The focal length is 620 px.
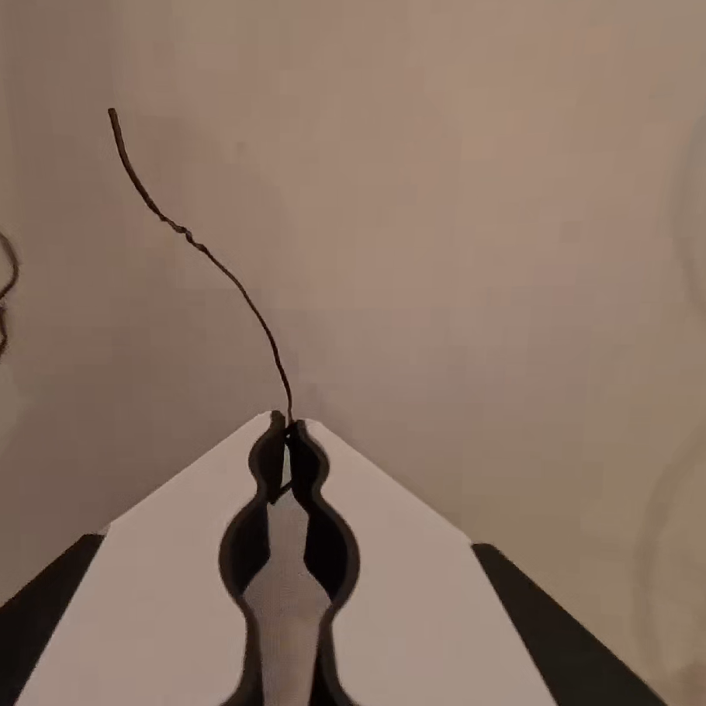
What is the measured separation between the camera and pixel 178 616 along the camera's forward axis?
0.073m

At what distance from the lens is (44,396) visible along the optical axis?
0.175 metres

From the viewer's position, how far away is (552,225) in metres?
0.225

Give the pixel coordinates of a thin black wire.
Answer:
(187, 237)

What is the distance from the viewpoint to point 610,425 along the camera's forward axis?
211 millimetres

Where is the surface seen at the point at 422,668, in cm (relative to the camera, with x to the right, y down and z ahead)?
(0.8, 3.8, 7.0)

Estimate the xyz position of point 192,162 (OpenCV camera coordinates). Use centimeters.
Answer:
(-5.1, -5.5, 20.5)

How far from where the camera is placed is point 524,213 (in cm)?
22.4

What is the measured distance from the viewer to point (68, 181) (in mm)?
195

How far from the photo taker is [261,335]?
0.638ft

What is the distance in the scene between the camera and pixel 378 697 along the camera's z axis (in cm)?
6.5
